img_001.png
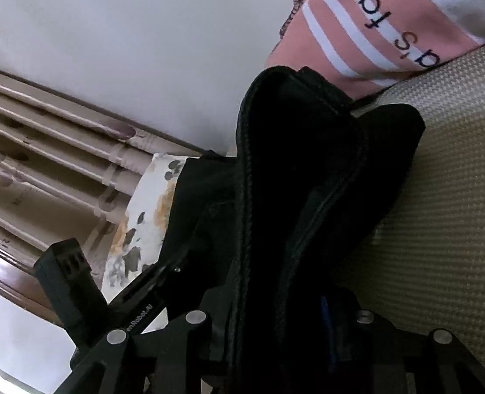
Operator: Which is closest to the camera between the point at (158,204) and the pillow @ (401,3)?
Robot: the pillow @ (401,3)
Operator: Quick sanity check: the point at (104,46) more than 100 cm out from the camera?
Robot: no
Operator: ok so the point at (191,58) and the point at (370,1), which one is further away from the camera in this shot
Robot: the point at (191,58)
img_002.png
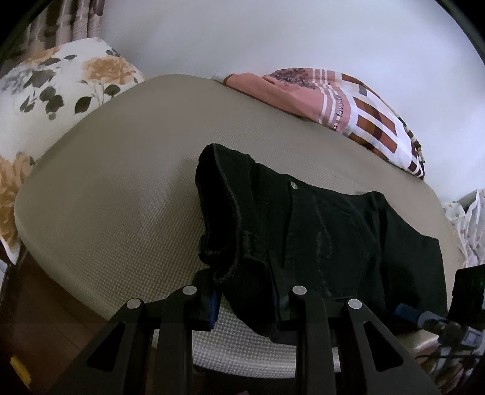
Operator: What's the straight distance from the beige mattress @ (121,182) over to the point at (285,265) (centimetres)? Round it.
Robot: about 21 cm
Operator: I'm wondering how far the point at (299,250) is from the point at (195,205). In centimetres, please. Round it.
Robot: about 12 cm
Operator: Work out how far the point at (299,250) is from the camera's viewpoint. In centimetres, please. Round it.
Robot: about 17 cm
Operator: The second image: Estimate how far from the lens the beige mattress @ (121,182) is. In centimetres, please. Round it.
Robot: about 20 cm
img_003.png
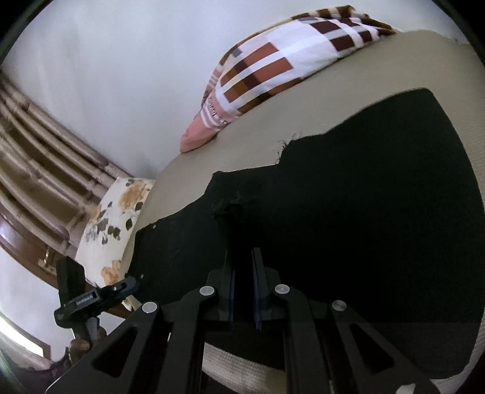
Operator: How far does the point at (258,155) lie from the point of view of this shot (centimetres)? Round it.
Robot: about 28 cm
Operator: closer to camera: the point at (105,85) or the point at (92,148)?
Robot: the point at (105,85)
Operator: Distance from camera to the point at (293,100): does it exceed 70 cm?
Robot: no
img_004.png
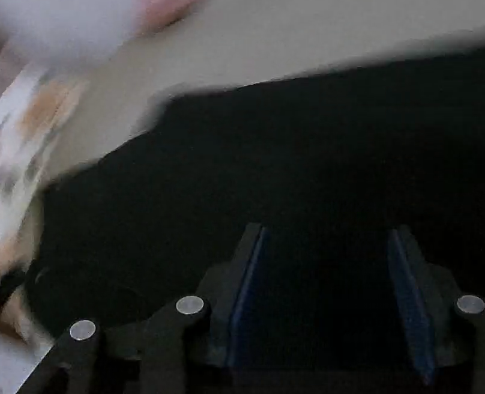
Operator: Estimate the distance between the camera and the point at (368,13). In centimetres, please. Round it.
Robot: about 24 cm
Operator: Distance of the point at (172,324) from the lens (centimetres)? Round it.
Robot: about 8 cm
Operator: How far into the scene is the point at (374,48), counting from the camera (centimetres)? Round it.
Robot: about 22 cm
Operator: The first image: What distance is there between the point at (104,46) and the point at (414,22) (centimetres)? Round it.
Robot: about 76 cm
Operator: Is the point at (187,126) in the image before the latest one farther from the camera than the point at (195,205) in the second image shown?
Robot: yes
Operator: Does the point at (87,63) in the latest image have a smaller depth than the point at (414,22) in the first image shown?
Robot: no
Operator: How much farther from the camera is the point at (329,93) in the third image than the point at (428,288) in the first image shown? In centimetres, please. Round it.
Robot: 13 cm
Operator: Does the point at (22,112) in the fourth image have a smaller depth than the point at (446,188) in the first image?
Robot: no
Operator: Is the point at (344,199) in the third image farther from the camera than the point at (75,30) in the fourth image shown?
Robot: no
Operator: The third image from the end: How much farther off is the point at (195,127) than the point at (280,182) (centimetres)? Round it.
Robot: about 10 cm
